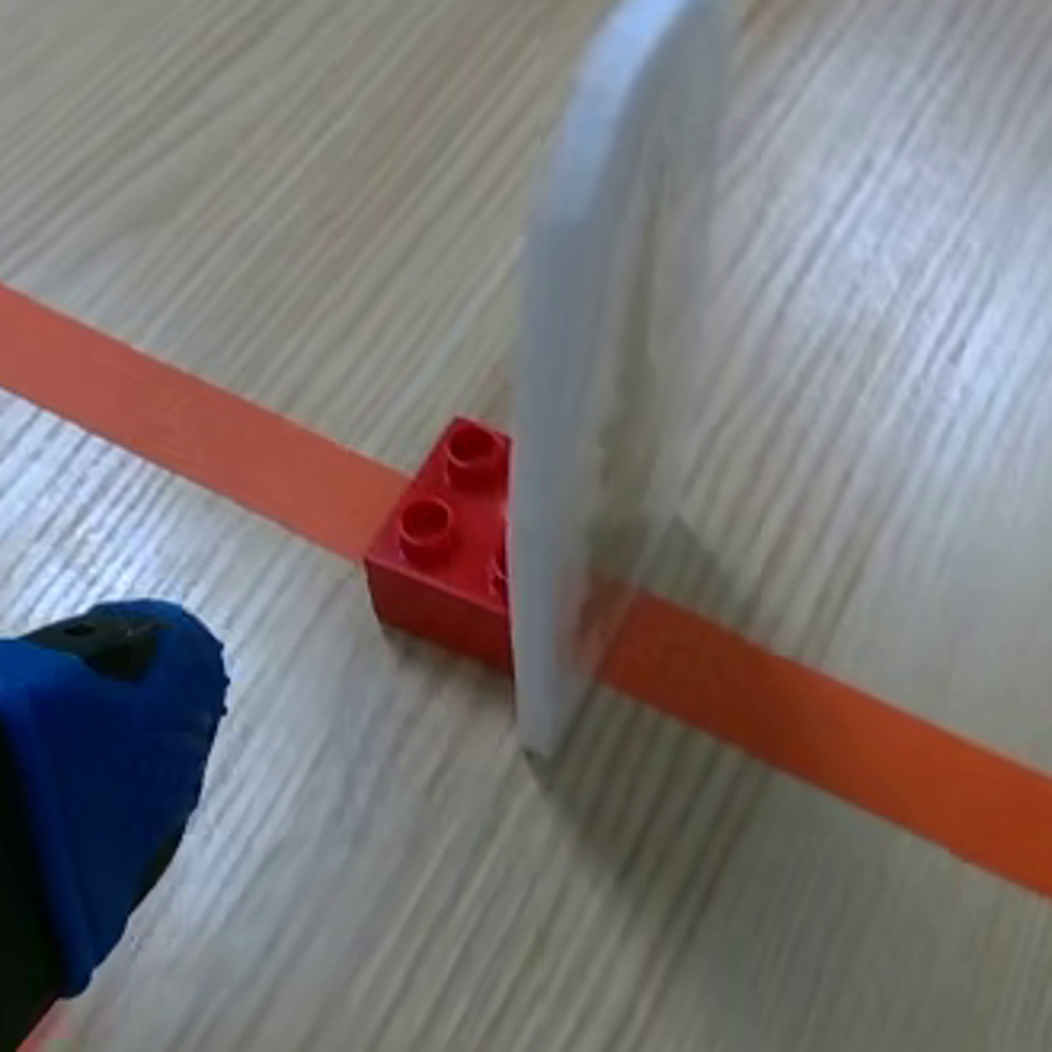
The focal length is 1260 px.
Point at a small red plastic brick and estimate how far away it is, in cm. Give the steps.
Location: (436, 554)
Edge pixels: (438, 439), (438, 644)
Size in the image = 644 - 439 = 205 px
True size ~ 3.4 cm
Distance from the camera = focal length * true size / size in the image = 1260 * 3.4 / 205 = 20.9 cm
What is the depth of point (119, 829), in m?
0.103
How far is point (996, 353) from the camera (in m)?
0.248
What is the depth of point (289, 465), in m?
0.226
